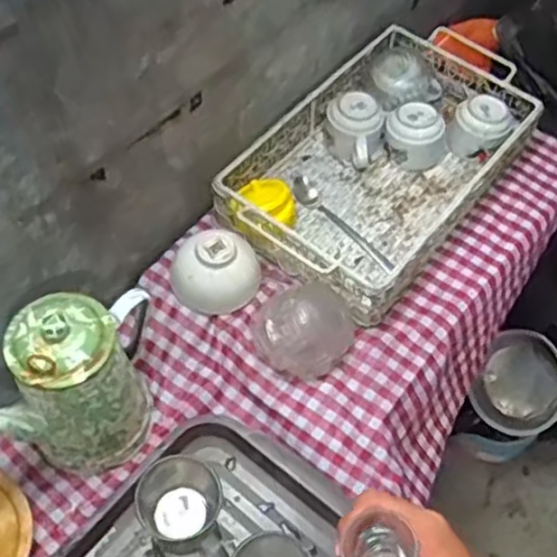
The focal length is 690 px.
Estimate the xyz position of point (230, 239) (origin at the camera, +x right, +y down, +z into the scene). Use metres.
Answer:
(-0.058, -0.047, 0.838)

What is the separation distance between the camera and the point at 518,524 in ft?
4.96

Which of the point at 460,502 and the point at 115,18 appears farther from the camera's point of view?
the point at 460,502

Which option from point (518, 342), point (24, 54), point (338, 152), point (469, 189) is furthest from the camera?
point (518, 342)

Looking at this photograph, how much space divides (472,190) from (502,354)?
0.72 m

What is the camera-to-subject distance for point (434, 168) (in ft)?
3.22

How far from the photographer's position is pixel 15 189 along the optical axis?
620 mm

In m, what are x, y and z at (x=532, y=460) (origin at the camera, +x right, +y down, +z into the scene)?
(0.592, 0.425, 1.603)

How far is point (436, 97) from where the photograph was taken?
1033 millimetres

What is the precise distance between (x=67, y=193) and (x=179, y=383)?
0.870 feet

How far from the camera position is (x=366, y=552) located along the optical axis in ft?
1.52

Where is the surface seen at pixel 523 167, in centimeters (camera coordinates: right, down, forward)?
(35.3, -16.0, 99.1)

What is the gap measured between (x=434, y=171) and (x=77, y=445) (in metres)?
0.60

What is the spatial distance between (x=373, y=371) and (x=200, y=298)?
0.721 ft

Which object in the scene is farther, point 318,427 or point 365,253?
point 365,253

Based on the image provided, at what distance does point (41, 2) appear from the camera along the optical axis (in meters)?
0.53

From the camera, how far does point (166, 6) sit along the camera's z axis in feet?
2.13

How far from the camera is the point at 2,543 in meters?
0.69

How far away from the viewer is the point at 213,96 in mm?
794

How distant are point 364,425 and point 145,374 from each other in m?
0.26

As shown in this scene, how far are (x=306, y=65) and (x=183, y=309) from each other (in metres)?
0.37

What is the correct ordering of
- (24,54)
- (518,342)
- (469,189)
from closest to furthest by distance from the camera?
(24,54) < (469,189) < (518,342)
